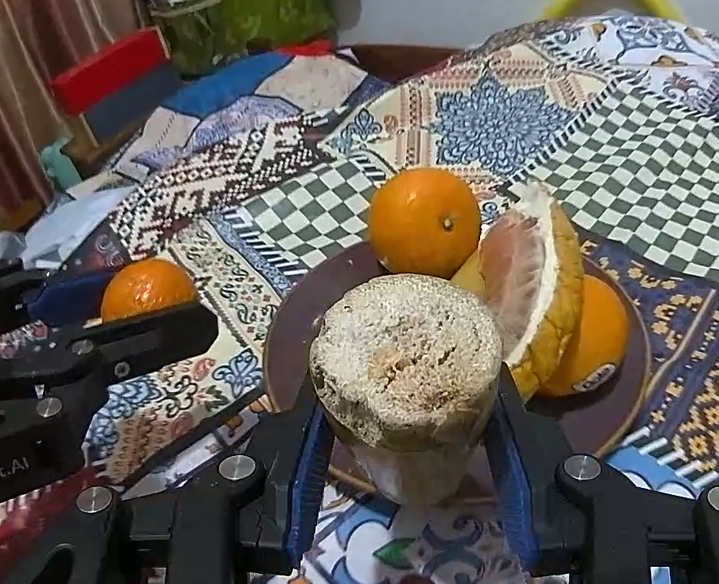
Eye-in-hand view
I want to know how far the spot at pixel 244,141 is from the camera.
Answer:
approximately 16.9 inches
How much distance lies between the spot at pixel 500,193 and the spot at pixel 366,8, point to point?
Answer:
approximately 57.9 inches
Compare the depth of the spot at pixel 366,8 and the spot at pixel 227,162; which is closer to the camera?
Answer:
the spot at pixel 227,162
please estimate depth for the spot at pixel 674,32
Answer:
approximately 15.6 inches
nearer the camera? the spot at pixel 542,474 or the spot at pixel 551,310
Answer:
the spot at pixel 542,474
